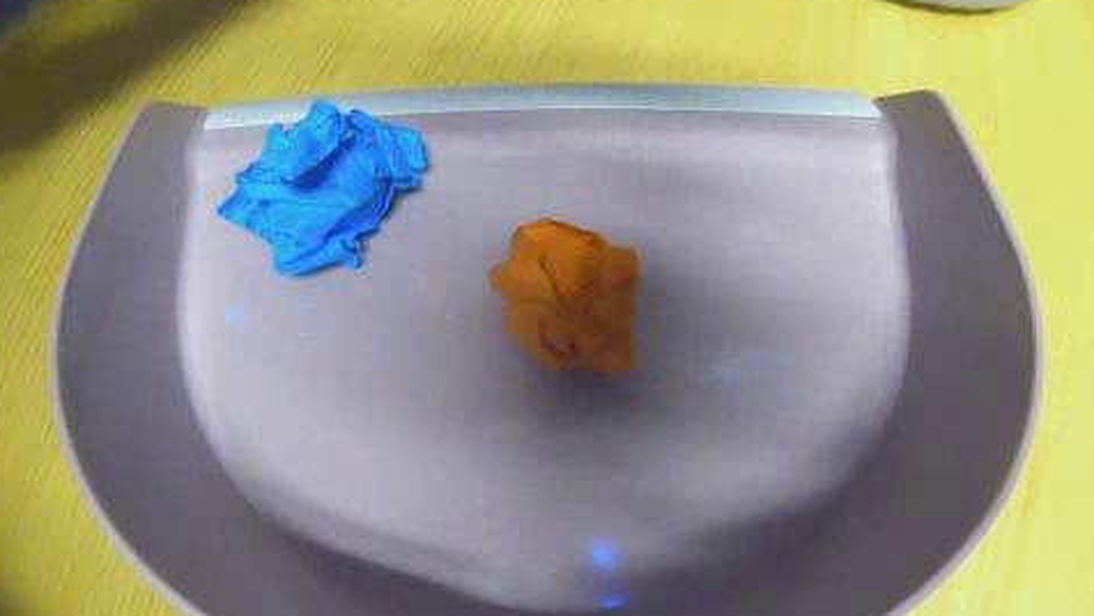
Question: Splitting the photo down the middle, which half would be wrong to throw away if the blue paper ball at (x=322, y=185) is needed, left or right?
Answer: left

Question: When the orange paper ball at (x=568, y=293) and the blue paper ball at (x=322, y=185) are slid together sideways, which edge of the orange paper ball at (x=568, y=293) makes contact, right or left?
Answer: left

Question: In a top-to-bottom list of what's in the photo, would the orange paper ball at (x=568, y=293) be placed after the blue paper ball at (x=322, y=185)?
Answer: yes

